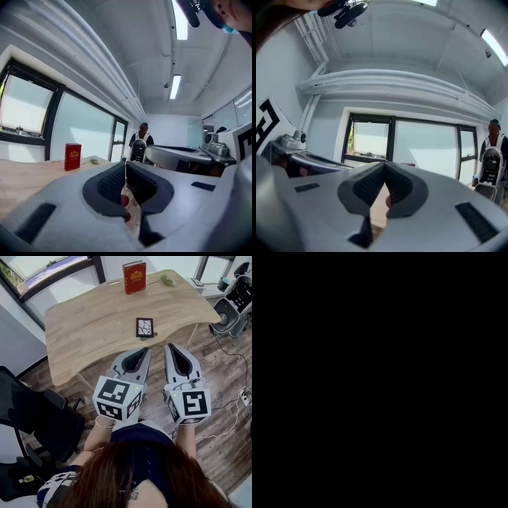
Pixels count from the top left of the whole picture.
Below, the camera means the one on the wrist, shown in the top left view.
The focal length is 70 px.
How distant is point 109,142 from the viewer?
88.28 inches

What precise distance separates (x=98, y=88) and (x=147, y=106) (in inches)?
127.92

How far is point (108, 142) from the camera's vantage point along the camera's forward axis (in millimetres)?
2211

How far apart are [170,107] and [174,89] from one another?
1.699 meters

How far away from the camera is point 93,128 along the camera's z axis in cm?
165.4

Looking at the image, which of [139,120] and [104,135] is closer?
[104,135]

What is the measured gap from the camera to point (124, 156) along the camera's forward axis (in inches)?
107.13

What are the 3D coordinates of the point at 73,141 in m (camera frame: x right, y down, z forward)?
(-0.979, 0.296, 1.214)

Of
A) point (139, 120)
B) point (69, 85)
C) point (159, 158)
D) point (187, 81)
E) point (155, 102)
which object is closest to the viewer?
point (159, 158)

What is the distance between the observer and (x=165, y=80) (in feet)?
7.391

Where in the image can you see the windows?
(22,111)

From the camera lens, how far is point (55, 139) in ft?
2.959

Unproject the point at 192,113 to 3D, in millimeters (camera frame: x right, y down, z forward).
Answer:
(3339, -625, 3005)

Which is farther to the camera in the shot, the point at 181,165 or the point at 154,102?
the point at 154,102

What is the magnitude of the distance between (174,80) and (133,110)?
153.1 centimetres

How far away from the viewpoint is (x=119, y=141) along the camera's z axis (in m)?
2.766

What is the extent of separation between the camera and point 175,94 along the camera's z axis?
7.321 feet

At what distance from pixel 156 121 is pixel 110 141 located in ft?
8.319
